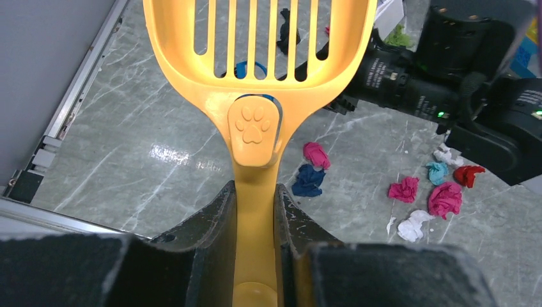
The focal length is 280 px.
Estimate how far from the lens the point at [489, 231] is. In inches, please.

About 20.1in.

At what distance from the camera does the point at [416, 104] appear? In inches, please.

About 10.8in.

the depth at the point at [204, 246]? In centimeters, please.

About 6.6cm.

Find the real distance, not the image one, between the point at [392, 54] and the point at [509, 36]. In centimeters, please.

About 10.0cm.

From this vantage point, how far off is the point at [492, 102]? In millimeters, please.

About 245mm.

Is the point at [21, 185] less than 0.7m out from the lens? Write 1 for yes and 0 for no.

1

